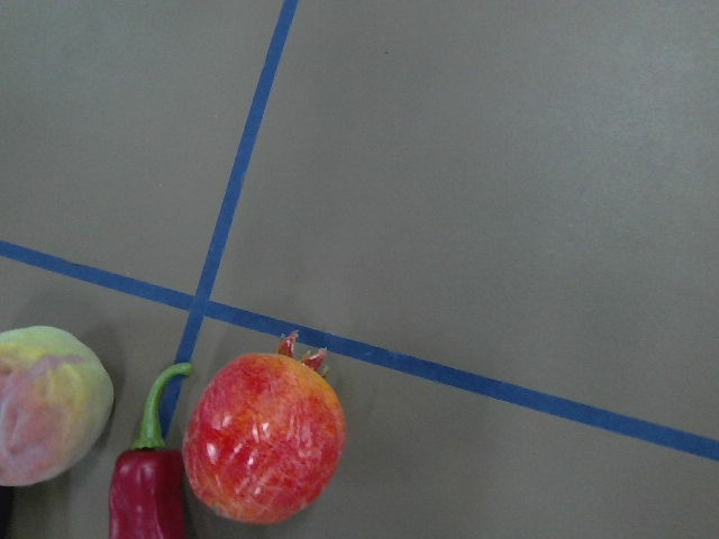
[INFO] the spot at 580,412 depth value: 278 mm
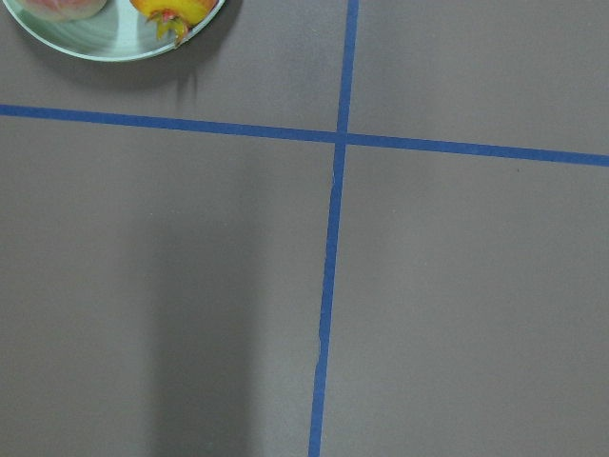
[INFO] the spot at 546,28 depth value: 417 mm
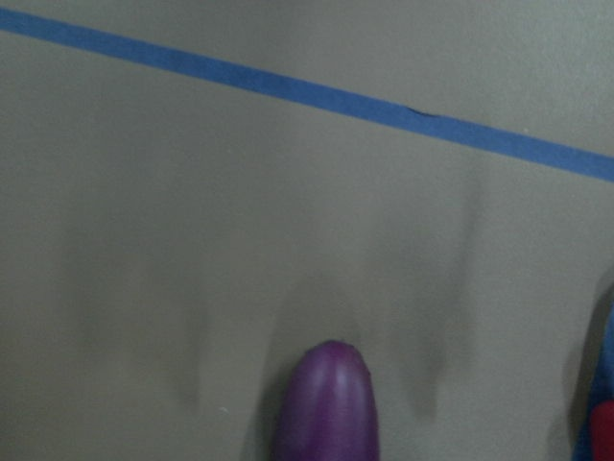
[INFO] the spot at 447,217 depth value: 183 mm
